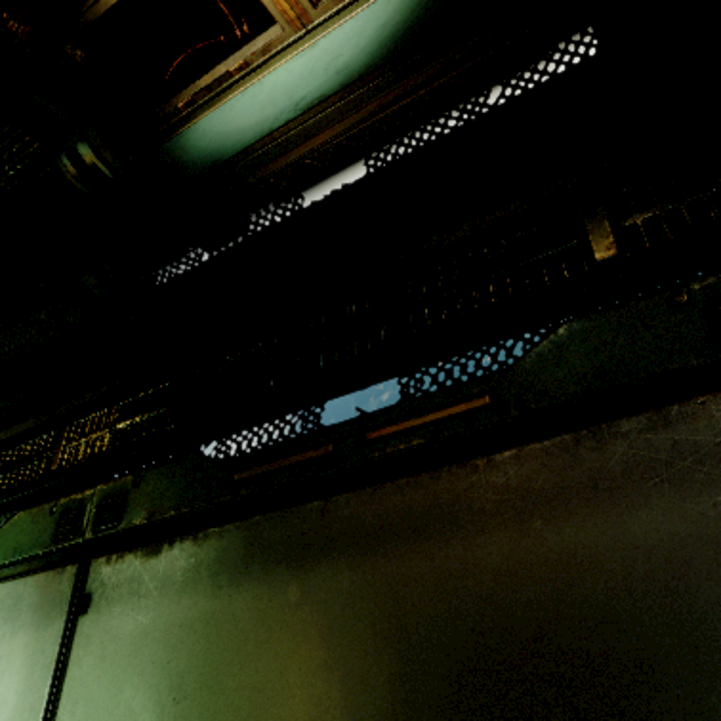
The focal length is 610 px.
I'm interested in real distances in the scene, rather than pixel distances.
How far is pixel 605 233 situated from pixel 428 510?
4.34 ft

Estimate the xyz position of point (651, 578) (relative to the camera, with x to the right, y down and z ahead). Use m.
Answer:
(0.88, 0.66, 1.84)

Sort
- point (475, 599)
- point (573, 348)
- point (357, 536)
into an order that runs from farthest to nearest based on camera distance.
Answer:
point (357, 536) > point (573, 348) > point (475, 599)

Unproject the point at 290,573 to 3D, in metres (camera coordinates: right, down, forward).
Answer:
(-0.29, 0.90, 2.61)

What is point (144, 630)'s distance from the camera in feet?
9.69

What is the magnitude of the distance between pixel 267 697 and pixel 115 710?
90 cm

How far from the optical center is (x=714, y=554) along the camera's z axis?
1.77 m

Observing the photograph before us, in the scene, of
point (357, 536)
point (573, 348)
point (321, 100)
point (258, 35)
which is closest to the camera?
point (573, 348)

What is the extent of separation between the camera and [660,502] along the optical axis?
6.28ft

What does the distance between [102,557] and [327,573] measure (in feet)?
5.11

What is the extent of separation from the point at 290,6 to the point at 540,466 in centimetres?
320

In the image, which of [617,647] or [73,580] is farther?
[73,580]

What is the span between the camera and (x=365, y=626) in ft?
7.56

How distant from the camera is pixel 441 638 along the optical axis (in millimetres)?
2122

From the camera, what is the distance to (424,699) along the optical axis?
2.06 m

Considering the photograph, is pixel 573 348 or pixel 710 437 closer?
pixel 710 437

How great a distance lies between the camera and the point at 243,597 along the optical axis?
2699 millimetres

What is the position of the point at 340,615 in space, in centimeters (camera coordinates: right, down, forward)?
(-7, 98, 239)

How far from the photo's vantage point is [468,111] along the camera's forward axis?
307cm

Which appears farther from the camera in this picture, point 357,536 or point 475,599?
point 357,536

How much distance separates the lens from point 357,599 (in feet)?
7.79

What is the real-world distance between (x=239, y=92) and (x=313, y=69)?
0.71 metres

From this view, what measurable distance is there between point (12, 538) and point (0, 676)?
810mm
